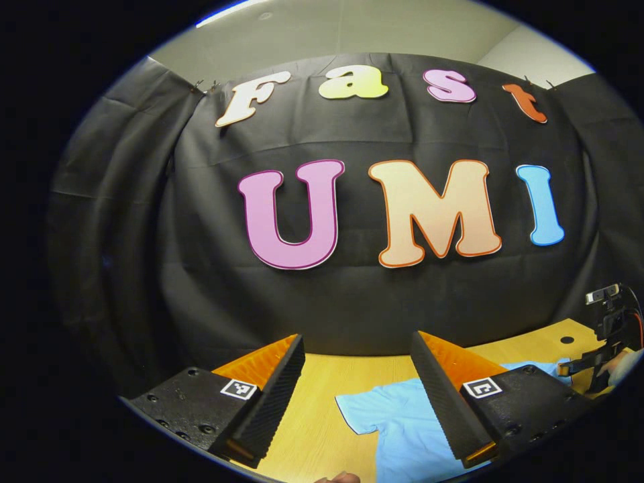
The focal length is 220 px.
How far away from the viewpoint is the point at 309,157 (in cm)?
57.3

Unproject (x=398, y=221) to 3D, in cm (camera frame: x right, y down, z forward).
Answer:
(18.5, -5.7, 49.4)

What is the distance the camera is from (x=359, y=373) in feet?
1.490

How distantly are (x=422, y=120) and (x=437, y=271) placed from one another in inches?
20.45

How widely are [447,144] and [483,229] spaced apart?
29.5cm

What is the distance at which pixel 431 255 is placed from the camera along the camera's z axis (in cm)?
47.3

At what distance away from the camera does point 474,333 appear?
443 millimetres

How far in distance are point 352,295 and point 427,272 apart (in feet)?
0.668

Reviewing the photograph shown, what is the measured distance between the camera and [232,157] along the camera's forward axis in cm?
65.3

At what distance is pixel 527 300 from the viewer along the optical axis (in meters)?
0.386

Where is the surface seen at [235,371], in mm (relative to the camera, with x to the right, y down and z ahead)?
(-51, 78, 89)

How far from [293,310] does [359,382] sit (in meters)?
0.289

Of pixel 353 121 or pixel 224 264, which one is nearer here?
pixel 353 121

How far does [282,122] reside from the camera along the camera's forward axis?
2.042 feet

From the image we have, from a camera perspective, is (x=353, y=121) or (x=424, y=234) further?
(x=353, y=121)

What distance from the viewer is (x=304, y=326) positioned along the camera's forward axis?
582mm

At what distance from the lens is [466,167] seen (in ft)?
1.471

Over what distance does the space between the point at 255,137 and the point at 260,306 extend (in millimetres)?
630

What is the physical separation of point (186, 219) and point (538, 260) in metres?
1.158

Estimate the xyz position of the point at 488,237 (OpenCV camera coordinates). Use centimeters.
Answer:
(41.6, -1.2, 42.4)
